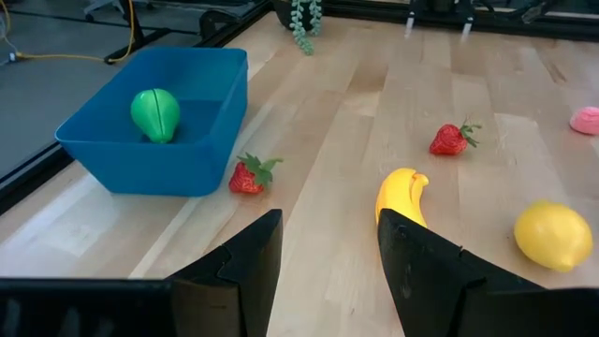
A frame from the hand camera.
When the lemon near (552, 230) is moved to the yellow banana, does it go right or left in the photo? Left.
To narrow the gap to the lemon, which vertical direction should the gripper move in the picture? Down.
Imagine someone sliding the yellow banana over to the strawberry near (253, 176). Right or left, in the image? Left.
